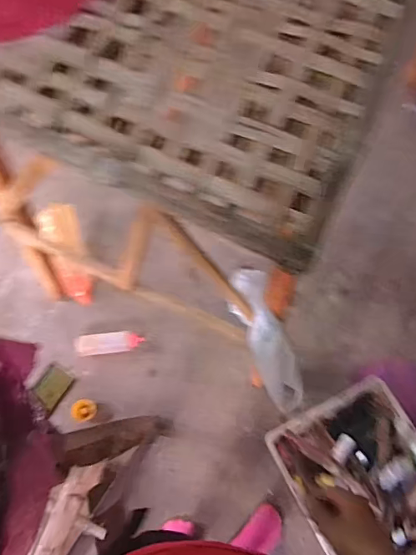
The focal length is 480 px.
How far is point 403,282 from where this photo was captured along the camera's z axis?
1.481 meters

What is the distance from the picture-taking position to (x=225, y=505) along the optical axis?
130.2 cm

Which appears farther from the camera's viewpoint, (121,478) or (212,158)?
(121,478)

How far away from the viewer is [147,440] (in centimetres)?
118.2

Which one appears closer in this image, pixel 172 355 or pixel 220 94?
pixel 220 94

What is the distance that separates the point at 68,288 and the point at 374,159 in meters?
1.010

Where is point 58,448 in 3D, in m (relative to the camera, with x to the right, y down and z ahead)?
(-0.199, 0.229, 0.602)

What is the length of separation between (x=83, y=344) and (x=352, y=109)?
3.657ft

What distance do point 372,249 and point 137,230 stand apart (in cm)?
84.2

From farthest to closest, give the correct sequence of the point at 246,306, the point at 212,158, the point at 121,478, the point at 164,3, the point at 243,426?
the point at 243,426 → the point at 121,478 → the point at 246,306 → the point at 164,3 → the point at 212,158

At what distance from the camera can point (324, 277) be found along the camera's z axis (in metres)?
1.546

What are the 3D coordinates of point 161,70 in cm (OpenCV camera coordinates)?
(-5.2, -22.0, 59.7)

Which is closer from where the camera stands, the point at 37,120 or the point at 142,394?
the point at 37,120

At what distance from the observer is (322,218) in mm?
521

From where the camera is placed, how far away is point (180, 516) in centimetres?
127.1

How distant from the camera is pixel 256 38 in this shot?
23.63 inches

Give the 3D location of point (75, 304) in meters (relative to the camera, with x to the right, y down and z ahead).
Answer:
(-0.420, 0.102, 1.533)

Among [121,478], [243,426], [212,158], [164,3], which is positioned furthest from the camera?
[243,426]

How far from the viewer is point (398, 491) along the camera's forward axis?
1.125 meters

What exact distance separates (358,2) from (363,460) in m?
1.000

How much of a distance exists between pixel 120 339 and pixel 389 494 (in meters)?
0.865

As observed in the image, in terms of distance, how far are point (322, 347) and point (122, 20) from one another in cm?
114.6

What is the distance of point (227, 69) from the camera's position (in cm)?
58.6
